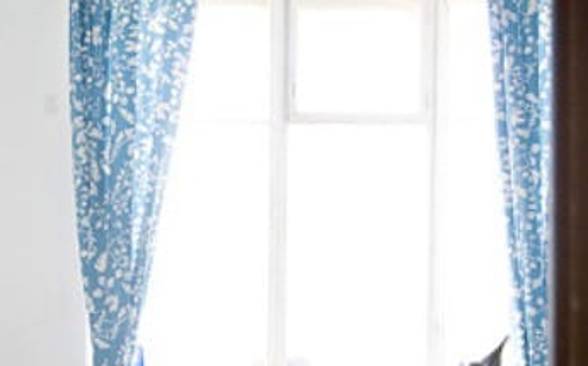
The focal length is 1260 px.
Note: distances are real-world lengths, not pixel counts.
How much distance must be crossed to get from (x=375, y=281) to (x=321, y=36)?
99 cm

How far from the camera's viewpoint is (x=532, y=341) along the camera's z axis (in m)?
4.51

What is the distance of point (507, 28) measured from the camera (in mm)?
4652

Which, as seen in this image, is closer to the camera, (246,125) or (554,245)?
(554,245)

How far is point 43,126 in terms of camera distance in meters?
4.61

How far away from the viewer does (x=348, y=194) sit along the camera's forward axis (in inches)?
196

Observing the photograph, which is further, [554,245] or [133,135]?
[133,135]

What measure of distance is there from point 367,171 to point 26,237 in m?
1.36

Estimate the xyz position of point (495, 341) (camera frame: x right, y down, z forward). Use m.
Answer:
(0.78, 0.62, 4.97)

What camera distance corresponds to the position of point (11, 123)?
4594mm

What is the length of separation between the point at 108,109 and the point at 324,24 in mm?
1030

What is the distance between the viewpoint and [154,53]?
4593mm

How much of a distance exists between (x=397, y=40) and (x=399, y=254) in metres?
0.85

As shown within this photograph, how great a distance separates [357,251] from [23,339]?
1345mm

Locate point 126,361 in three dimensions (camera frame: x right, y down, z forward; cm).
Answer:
(-59, 63, 440)

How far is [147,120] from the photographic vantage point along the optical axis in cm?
456

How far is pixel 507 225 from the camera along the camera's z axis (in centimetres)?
459

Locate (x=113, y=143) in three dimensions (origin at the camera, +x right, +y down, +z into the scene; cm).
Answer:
(-64, -14, 447)

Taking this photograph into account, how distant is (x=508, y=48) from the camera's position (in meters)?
4.65

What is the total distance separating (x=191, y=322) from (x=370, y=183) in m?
0.89
